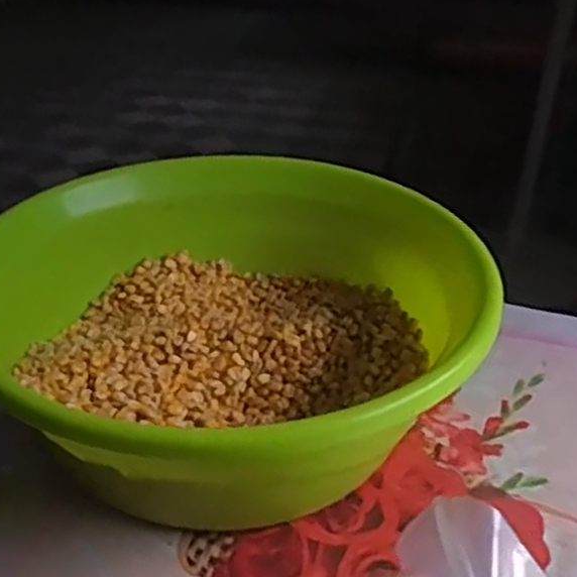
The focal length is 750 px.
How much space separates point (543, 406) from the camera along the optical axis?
1.893 feet

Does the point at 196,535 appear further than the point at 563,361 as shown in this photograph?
No

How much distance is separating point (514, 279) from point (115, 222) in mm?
1400

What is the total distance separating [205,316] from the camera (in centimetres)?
60.3

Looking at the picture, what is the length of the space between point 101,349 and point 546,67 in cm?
135.4

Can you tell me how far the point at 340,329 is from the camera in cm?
57.4

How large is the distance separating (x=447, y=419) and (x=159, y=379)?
0.212m

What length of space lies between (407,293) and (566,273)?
4.148ft

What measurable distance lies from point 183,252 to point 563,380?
0.325 metres

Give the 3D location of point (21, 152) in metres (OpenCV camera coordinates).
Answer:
(-0.815, -0.415, 2.215)

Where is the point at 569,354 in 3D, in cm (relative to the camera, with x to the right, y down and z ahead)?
(22.4, 5.3, 63.2)

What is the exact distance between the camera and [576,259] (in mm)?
1721

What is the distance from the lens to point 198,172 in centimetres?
61.9

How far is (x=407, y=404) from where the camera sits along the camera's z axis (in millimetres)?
397

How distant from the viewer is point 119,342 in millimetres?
550

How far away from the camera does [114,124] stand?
2494 millimetres

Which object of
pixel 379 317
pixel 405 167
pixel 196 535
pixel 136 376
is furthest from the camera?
pixel 405 167

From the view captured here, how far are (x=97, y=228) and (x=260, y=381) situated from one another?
0.190 m

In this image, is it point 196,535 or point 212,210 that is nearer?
point 196,535

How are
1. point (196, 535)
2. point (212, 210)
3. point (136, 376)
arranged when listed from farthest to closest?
point (212, 210) > point (136, 376) > point (196, 535)

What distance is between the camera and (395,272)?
0.600 metres

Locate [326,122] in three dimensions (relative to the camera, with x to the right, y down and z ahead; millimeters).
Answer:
(112, -511, 2332)

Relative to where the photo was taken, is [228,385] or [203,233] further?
[203,233]
